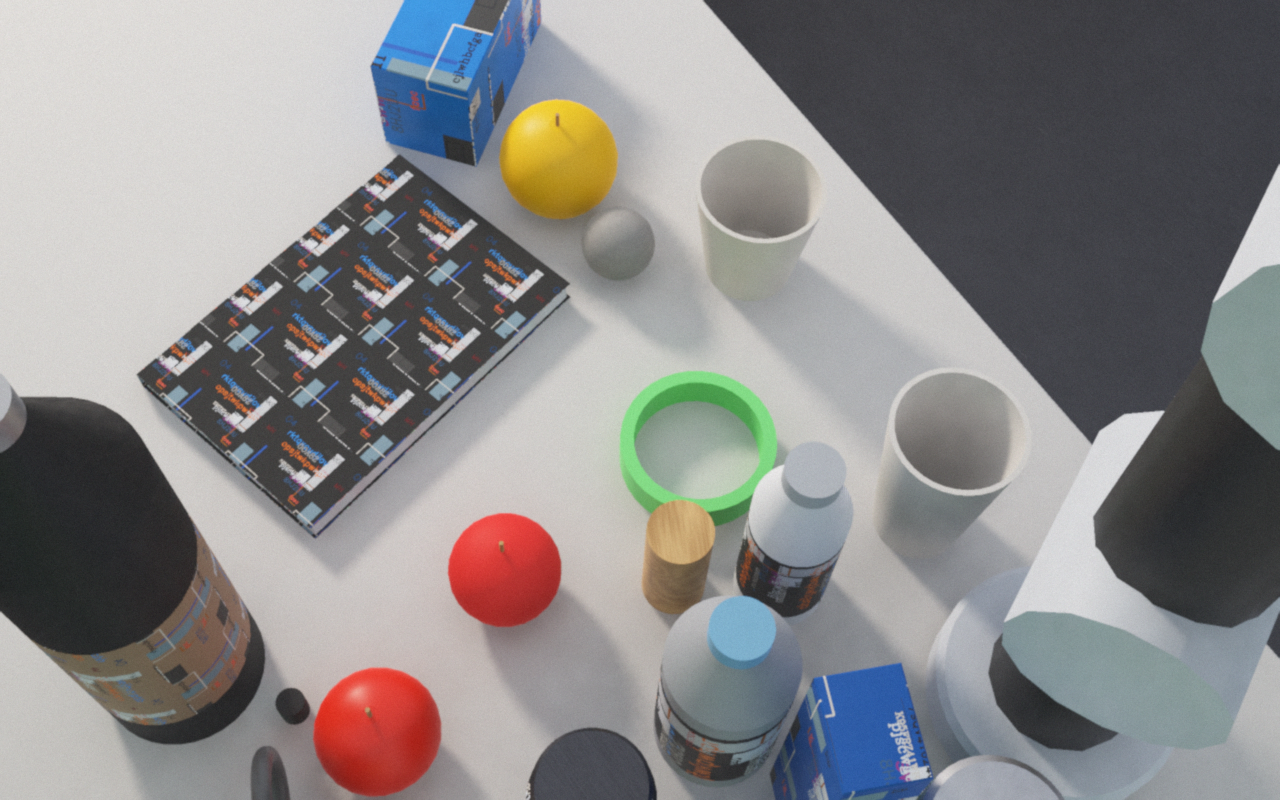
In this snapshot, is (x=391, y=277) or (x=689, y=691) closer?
(x=689, y=691)

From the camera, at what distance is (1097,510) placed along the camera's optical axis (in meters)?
0.609

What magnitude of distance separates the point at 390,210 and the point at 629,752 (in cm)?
41.8

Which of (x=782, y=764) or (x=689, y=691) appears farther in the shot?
(x=782, y=764)

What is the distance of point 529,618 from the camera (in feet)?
2.566

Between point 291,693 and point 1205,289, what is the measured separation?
1315 mm

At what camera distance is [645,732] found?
0.782 m

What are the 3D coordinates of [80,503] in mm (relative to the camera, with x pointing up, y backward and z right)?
(-40, -558, -217)

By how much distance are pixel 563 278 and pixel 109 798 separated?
394 mm

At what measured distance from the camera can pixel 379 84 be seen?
909 millimetres

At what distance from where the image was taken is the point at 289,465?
2.730 feet

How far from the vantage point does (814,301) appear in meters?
0.915

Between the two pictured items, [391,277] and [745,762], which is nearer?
[745,762]

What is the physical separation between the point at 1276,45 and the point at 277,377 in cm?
155.5

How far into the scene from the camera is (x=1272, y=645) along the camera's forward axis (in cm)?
151.2

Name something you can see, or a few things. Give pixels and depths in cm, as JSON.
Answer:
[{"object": "cup", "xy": [950, 450], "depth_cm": 82.0}, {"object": "cylinder", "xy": [677, 556], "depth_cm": 74.7}]

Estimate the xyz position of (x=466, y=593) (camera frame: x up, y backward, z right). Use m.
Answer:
(-0.104, -0.770, -0.093)

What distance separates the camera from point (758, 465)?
0.833m
